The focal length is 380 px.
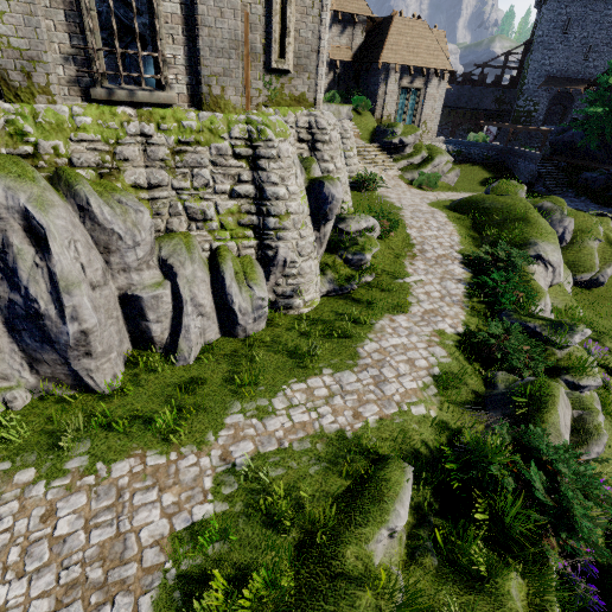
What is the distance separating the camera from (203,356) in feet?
30.2

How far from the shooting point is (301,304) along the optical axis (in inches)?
435

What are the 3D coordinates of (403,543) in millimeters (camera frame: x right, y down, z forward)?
(1549, 3752, 6057)

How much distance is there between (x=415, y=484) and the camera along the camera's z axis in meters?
6.99

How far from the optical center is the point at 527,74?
46.3 metres

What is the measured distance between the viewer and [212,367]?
8.96m

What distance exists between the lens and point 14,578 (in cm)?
537

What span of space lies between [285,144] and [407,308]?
6.05 metres

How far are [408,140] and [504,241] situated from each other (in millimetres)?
13454

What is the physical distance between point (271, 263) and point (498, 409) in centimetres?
663

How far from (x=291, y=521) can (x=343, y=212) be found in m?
10.6

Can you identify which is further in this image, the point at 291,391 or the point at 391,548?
the point at 291,391

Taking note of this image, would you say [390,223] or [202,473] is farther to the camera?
[390,223]

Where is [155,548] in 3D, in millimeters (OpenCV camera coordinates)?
(-2185, 3528, 5631)

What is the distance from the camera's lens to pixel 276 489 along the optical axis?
6144 mm

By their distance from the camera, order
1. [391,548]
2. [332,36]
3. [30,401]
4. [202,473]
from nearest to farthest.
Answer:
[391,548] < [202,473] < [30,401] < [332,36]

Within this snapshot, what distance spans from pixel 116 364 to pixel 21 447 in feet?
7.01

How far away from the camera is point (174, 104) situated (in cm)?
889

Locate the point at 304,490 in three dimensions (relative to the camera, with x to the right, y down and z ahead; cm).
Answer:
(-3, 301, 627)

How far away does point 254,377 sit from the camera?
28.1 feet

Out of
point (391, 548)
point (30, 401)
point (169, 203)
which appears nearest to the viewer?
point (391, 548)

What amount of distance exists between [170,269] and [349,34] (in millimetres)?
29156

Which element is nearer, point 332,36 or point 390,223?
point 390,223
